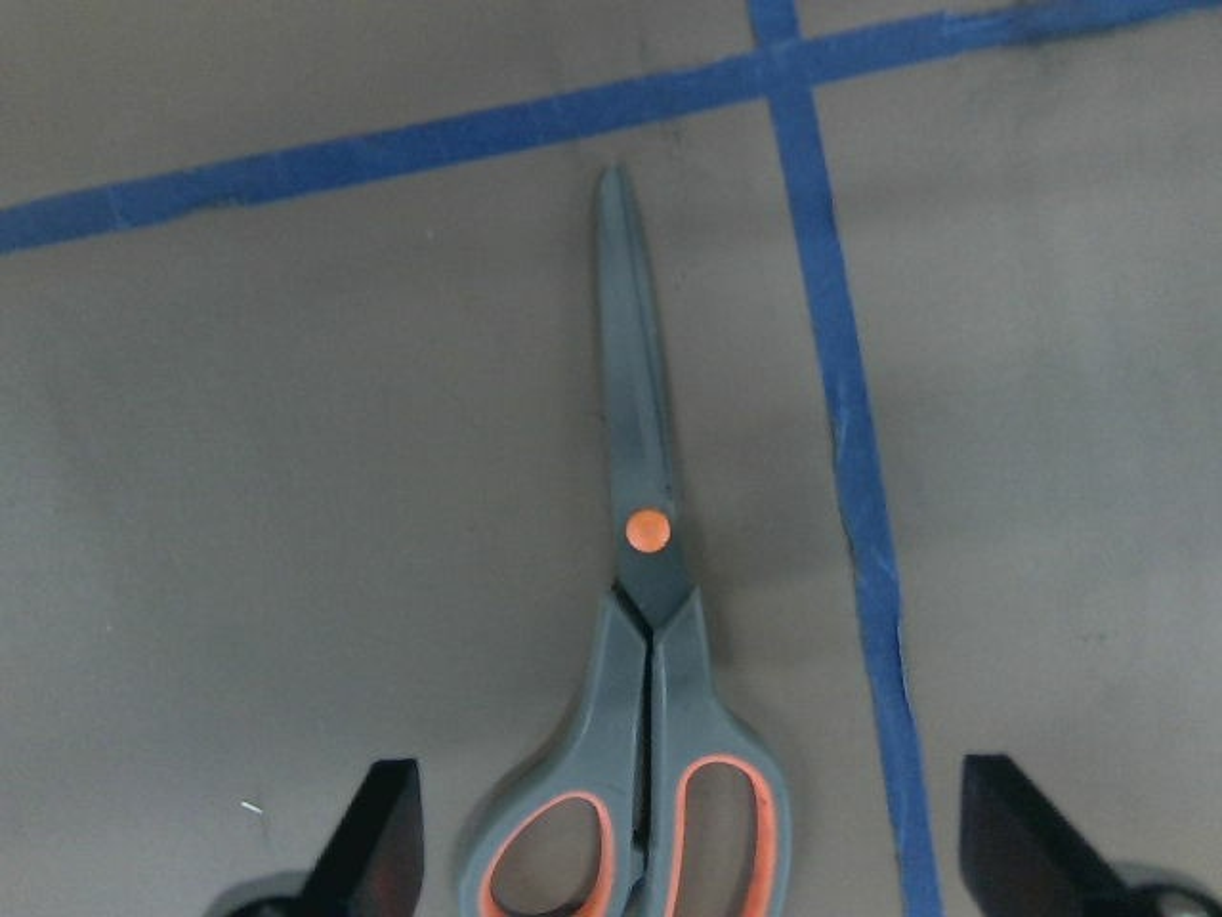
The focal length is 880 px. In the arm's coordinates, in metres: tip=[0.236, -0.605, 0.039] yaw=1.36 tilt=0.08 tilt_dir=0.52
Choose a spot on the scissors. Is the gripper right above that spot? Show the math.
Scissors: at (652, 725)
Where the gripper would land: (659, 677)
Gap right in the picture: about -0.001 m
Gap up in the picture: about -0.014 m
Picture right, in the arm's axes = (cos(yaw), sin(yaw)) = (cos(1.36), sin(1.36)) = (0.209, 0.978)
Picture up, in the arm's axes = (-sin(yaw), cos(yaw)) = (-0.978, 0.209)
Move = gap right * picture right + gap up * picture up = -0.001 * (0.209, 0.978) + (-0.014) * (-0.978, 0.209) = (0.013, -0.004) m
New position = tip + move = (0.236, -0.605) + (0.013, -0.004) = (0.249, -0.609) m
Distance to move = sqrt(0.013^2 + (-0.004)^2) = 0.014 m
Lined up (within 0.02 m)? 0.014 < 0.02, so yes
